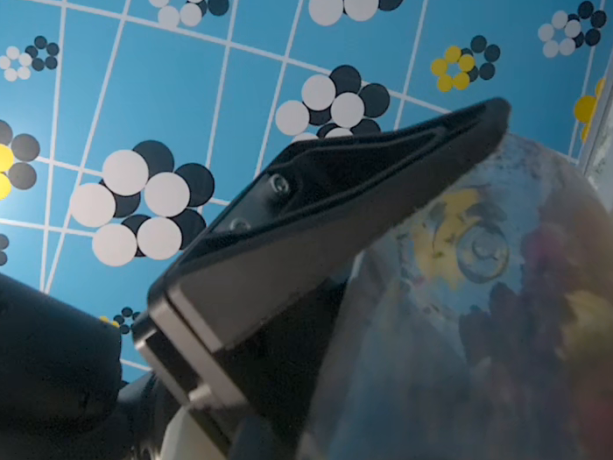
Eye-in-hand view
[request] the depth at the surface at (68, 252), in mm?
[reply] about 641 mm
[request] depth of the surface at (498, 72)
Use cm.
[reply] about 61.1 cm
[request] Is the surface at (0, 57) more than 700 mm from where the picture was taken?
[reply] nope
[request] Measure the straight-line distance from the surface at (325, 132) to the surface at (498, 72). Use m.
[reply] about 0.188 m
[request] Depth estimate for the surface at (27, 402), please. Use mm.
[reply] about 193 mm
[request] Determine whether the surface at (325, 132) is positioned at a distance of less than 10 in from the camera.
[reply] nope
